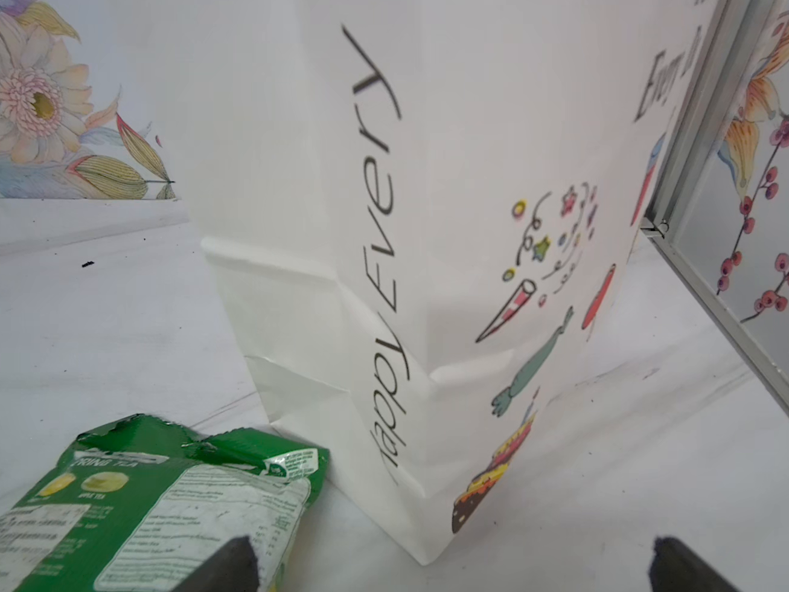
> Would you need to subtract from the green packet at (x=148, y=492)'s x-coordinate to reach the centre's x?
No.
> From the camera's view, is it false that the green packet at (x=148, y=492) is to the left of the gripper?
No.
